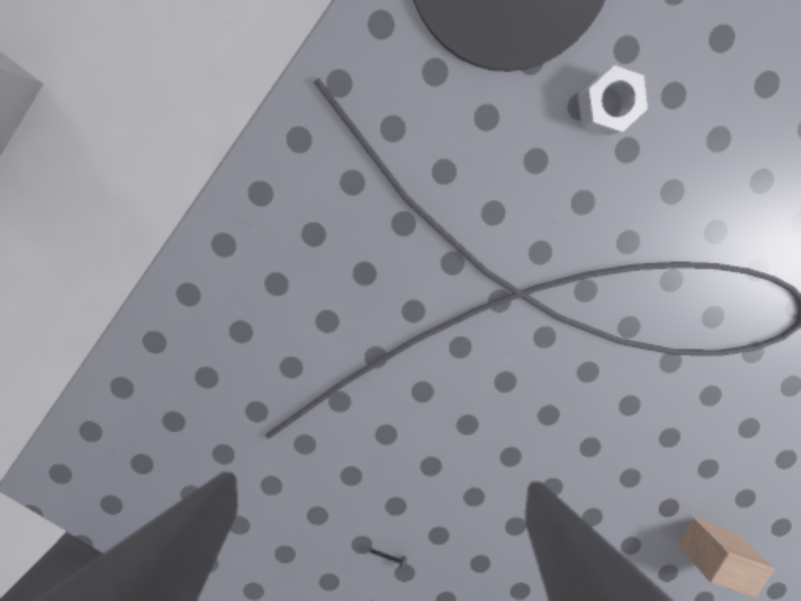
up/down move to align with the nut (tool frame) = Up 0.11 m.
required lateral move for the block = Right.
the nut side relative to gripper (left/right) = Right.
